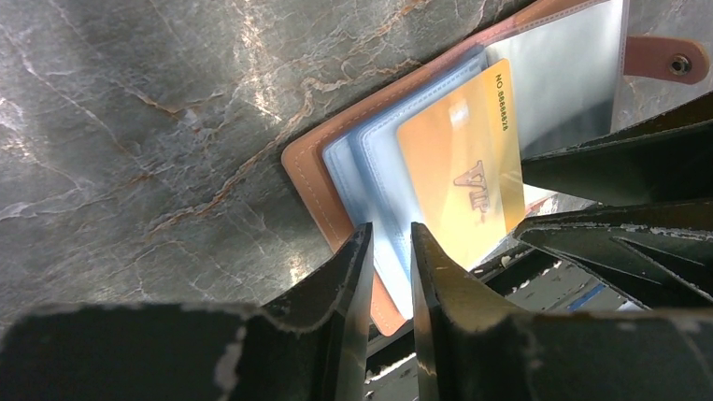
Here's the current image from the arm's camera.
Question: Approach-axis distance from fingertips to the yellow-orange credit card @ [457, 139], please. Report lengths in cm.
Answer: Roughly 2.6 cm

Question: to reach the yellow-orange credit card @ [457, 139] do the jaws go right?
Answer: Yes

